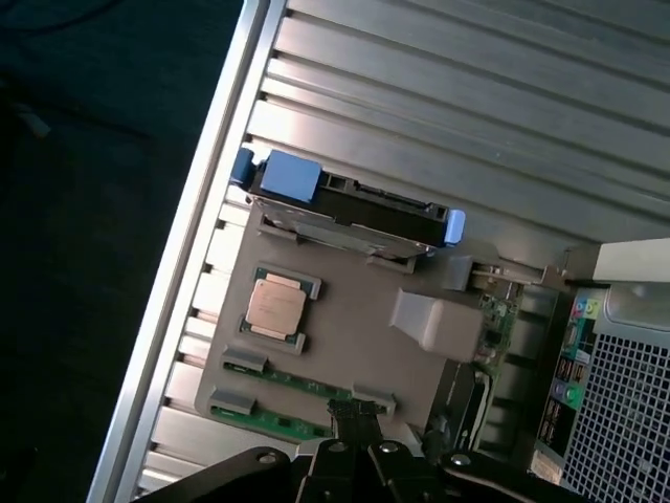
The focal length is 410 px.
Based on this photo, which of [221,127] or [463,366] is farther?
[221,127]

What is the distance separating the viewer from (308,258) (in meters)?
0.35

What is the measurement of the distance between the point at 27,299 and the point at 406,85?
4.268 feet

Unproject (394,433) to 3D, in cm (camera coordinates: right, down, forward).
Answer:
(5.1, 14.9, 34.6)

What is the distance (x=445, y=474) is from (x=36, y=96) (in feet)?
5.10

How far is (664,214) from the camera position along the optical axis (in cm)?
37.5

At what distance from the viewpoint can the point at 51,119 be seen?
4.019 feet

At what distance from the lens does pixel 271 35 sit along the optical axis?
0.37 meters

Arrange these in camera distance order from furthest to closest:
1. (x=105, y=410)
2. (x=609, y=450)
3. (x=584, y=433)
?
(x=105, y=410), (x=584, y=433), (x=609, y=450)

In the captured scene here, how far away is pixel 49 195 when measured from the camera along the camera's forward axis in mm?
1212

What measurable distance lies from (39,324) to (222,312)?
1.15 m

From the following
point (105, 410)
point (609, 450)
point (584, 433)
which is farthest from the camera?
point (105, 410)

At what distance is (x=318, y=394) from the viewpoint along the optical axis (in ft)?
1.10

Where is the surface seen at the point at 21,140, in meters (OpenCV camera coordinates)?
(-0.937, -0.346, 1.222)

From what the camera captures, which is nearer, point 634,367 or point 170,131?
point 634,367

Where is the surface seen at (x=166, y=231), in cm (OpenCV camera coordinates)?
(-49.0, -7.4, 120.6)

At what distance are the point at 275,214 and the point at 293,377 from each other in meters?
0.15

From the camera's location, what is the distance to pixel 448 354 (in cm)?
21.4

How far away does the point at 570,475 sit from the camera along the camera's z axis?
11.62 inches

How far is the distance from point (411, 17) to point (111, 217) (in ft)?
3.65

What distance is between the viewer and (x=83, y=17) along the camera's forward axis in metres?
1.25

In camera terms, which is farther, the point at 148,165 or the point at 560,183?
the point at 148,165

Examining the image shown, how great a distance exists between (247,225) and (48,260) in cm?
114.5
